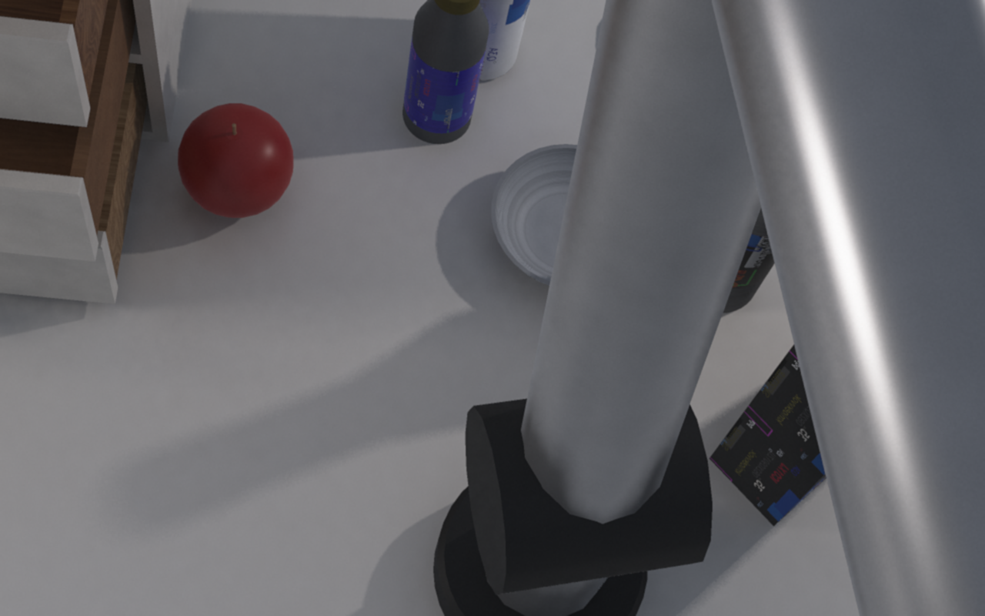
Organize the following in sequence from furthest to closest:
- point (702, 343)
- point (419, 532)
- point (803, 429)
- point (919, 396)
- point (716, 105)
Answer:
1. point (419, 532)
2. point (803, 429)
3. point (702, 343)
4. point (716, 105)
5. point (919, 396)

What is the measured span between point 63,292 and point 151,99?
0.459 ft

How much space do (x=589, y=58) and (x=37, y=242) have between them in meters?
0.441

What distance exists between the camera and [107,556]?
0.953m

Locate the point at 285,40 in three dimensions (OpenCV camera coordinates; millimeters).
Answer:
(-149, -193, 1124)

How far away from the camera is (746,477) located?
100.1 centimetres

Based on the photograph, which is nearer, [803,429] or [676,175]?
[676,175]

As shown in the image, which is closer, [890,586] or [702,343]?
[890,586]

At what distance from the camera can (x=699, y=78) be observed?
0.517m

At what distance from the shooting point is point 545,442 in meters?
0.741

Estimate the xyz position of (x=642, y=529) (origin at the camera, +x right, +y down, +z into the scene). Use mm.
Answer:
(76, 111, 784)

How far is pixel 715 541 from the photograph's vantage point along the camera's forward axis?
3.294ft

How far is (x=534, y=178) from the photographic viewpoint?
3.564 ft

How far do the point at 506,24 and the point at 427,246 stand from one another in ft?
0.527

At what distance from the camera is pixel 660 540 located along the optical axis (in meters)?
0.789

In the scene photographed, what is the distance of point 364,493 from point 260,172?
217 millimetres

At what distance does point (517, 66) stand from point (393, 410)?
0.284 meters

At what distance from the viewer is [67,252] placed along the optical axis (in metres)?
0.910

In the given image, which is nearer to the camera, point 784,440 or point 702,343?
point 702,343

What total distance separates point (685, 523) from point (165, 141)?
48.7cm

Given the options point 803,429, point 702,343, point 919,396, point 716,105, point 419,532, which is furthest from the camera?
point 419,532

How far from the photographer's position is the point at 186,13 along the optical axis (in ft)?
3.627

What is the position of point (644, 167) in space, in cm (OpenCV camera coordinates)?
(5.5, -5.0, 56.1)
